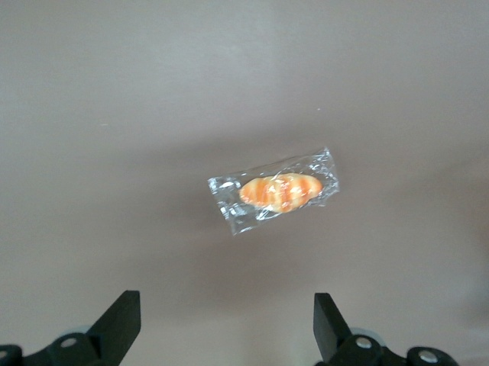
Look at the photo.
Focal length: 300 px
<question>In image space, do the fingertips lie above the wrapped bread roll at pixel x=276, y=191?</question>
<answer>No.</answer>
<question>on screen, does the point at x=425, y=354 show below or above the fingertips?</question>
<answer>In the 2D image, the point at x=425, y=354 is below the fingertips.</answer>
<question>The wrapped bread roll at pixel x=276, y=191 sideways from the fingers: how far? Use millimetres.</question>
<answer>63 mm right.</answer>
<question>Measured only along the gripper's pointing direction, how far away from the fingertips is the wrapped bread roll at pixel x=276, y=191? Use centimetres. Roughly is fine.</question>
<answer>Roughly 33 cm ahead of the tips.</answer>
